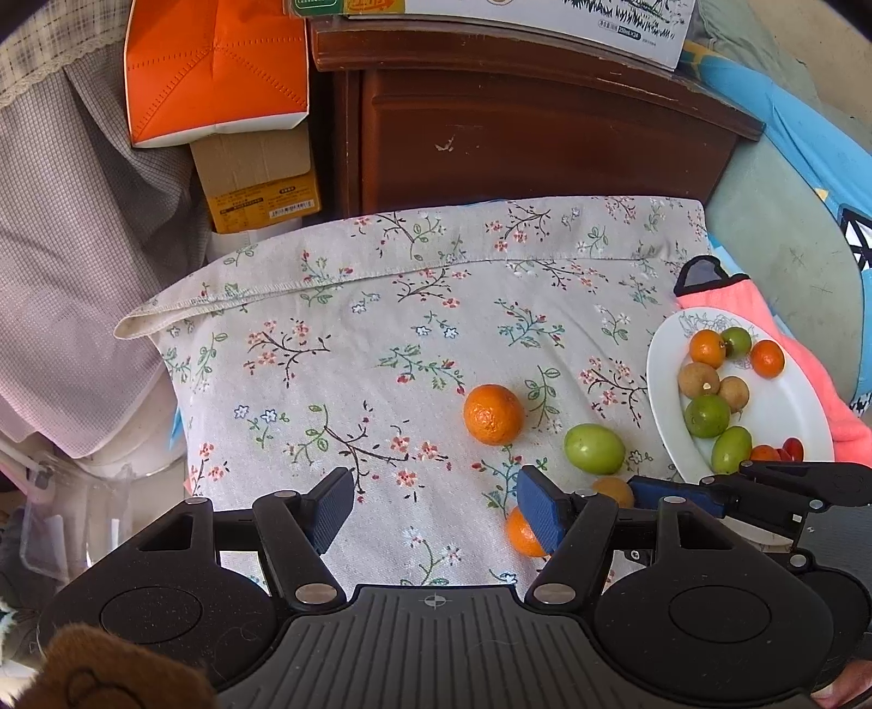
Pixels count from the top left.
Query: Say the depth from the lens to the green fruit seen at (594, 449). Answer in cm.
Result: From the lens, the green fruit seen at (594, 449) is about 20 cm away.
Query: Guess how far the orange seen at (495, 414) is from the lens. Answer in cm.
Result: Seen from the camera, the orange seen at (495, 414) lies at a depth of 21 cm.
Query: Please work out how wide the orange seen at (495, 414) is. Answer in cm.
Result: The orange seen at (495, 414) is approximately 3 cm in width.
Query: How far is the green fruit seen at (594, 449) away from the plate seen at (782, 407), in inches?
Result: Measured in 3D, the distance from the green fruit seen at (594, 449) to the plate seen at (782, 407) is 8 in.
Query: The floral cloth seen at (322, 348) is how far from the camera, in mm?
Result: The camera sees the floral cloth seen at (322, 348) at a depth of 252 mm.
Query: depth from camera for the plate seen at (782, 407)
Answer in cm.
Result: The range from the camera to the plate seen at (782, 407) is 25 cm.
